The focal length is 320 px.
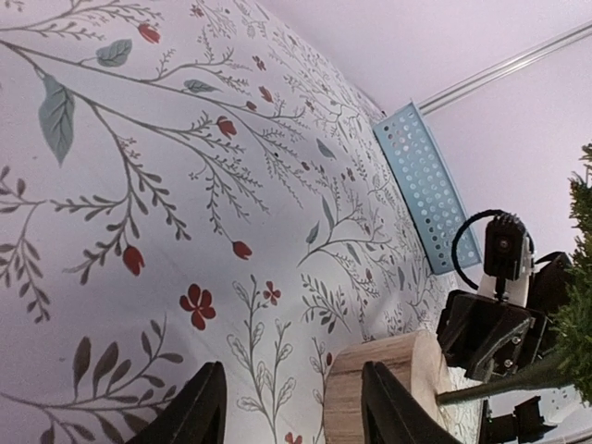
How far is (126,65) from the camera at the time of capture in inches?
4.96

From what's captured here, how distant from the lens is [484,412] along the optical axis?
51.1 centimetres

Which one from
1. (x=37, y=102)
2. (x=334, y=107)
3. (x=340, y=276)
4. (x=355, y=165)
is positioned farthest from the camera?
(x=334, y=107)

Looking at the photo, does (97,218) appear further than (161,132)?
No

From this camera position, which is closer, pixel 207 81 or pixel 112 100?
pixel 112 100

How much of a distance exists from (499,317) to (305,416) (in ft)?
0.607

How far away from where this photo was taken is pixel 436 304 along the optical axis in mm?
421

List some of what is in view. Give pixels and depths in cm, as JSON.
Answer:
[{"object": "stump", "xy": [407, 351], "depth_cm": 14.4}]

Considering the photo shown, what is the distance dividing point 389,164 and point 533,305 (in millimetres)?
310

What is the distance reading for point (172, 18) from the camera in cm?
16.9

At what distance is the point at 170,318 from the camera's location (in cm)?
10.3

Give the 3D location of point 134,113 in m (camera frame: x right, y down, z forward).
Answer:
(-0.070, -0.046, 0.122)

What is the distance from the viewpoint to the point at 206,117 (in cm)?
16.3

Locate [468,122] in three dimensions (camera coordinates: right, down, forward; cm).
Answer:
(46.5, -25.3, 72.3)

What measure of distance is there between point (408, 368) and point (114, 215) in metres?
0.144

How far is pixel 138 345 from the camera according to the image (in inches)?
3.49

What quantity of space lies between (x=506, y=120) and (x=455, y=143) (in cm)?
15.8

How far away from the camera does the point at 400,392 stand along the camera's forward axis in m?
0.071
